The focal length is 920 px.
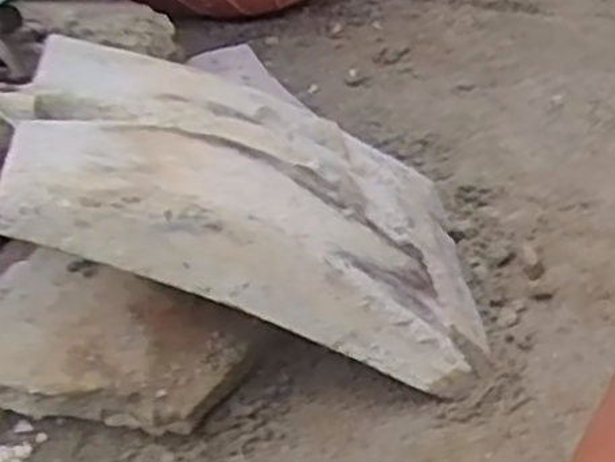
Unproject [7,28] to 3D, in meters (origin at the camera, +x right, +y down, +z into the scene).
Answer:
(-0.238, -0.160, 0.742)

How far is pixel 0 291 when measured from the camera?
0.547 metres

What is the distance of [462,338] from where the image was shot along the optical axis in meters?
0.553

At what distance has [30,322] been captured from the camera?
531mm

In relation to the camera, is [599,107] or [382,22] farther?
[382,22]

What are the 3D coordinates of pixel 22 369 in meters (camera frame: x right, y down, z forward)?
(-0.155, 0.075, 0.505)

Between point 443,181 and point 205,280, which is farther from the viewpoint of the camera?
point 443,181

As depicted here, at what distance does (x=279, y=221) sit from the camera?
51.2 centimetres

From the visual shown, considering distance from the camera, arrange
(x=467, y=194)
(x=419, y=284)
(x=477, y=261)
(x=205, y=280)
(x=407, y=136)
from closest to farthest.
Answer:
1. (x=205, y=280)
2. (x=419, y=284)
3. (x=477, y=261)
4. (x=467, y=194)
5. (x=407, y=136)

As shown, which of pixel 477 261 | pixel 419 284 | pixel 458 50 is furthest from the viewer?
pixel 458 50

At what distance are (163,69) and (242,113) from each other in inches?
2.44

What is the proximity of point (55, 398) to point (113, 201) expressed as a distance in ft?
0.385

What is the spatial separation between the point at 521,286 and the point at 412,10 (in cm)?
46.4

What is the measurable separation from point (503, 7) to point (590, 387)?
1.793ft

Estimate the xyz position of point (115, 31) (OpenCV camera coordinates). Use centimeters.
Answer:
(-14.5, -15.0, 70.0)

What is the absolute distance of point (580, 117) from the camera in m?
0.796

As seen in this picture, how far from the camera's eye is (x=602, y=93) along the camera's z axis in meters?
0.834

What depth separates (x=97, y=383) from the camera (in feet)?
1.652

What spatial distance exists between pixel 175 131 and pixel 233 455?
18.8 cm

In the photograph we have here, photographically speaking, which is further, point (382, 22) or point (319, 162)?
point (382, 22)

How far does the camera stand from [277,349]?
1.837ft

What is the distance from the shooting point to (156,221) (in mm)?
479

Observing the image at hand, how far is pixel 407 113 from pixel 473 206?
0.481ft
